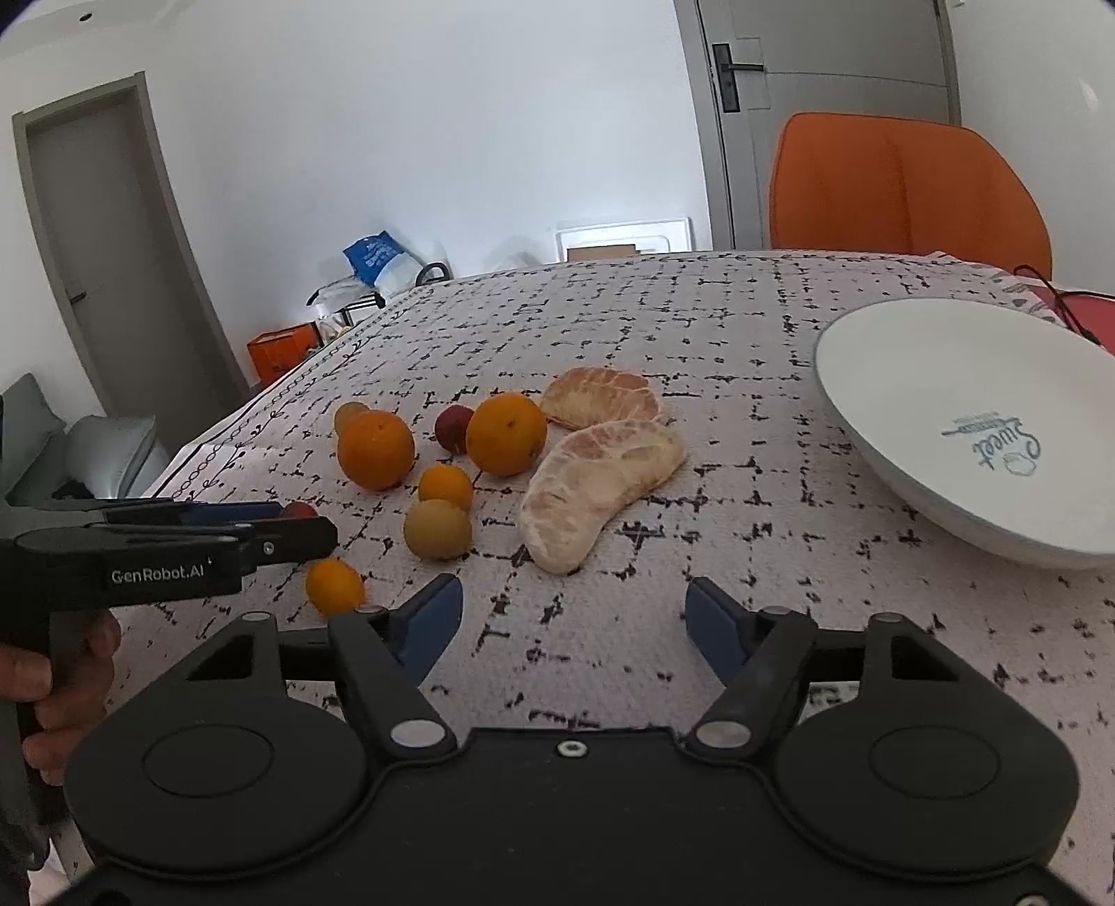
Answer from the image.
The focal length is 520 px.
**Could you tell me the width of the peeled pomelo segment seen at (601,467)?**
Approximately 1.6 inches.

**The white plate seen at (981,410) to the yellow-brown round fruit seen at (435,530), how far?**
Approximately 10.6 inches.

